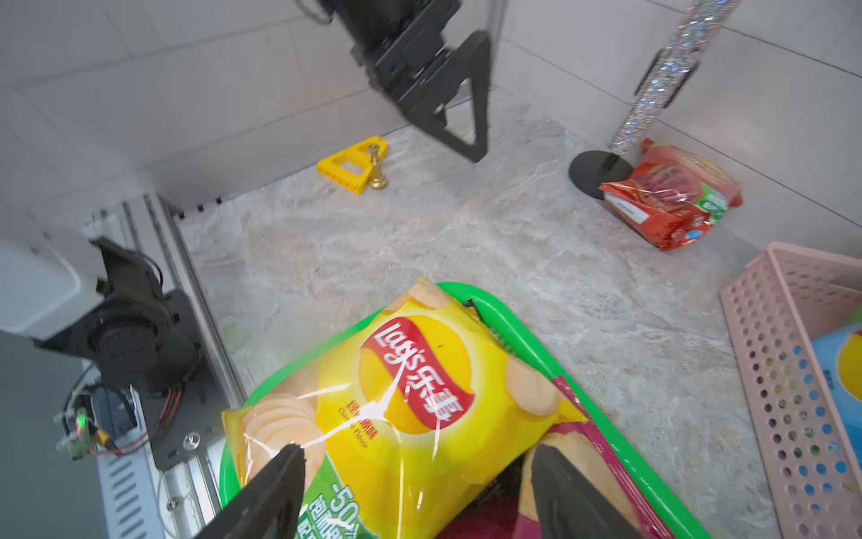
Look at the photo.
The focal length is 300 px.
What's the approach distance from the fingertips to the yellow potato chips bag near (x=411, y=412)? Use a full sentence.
Along the gripper's pointing direction, the yellow potato chips bag near (x=411, y=412) lies ahead of the fingertips by 7.2 cm.
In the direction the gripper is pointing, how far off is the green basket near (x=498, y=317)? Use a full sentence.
The axial distance from the jaws to the green basket near (x=498, y=317) is 18.6 cm.
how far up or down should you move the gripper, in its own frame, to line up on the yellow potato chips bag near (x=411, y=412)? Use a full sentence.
The up/down offset of the yellow potato chips bag near (x=411, y=412) from the tool axis, in the gripper's own frame, is 6.2 cm down.
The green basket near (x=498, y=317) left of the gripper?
no
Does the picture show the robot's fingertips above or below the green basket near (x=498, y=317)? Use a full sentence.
In the picture, the robot's fingertips are below the green basket near (x=498, y=317).
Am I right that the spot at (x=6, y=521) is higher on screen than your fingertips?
No.
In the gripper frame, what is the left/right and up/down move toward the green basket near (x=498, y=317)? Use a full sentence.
To center the green basket near (x=498, y=317) on the tool axis, the gripper moves 7.5 cm to the right and 6.8 cm down.
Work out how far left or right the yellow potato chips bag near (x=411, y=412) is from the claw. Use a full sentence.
I need to move sideways to line up with the yellow potato chips bag near (x=411, y=412), and the move is 0.6 cm to the left.
